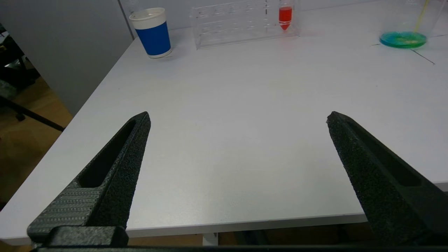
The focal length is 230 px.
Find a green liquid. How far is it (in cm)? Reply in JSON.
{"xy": [405, 39], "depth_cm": 40.6}
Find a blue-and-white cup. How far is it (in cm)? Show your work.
Pixel: (148, 19)
Edge pixels: (138, 36), (167, 30)
Apparent span = √((167 - 138)² + (36 - 30)²) = 30 px
Actual span ≈ 6.4 cm
Depth = focal length × actual span / apparent span = 230 × 6.4 / 30 = 49.1 cm
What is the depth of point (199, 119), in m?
0.336
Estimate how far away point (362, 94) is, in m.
0.325
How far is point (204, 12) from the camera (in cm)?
64.7
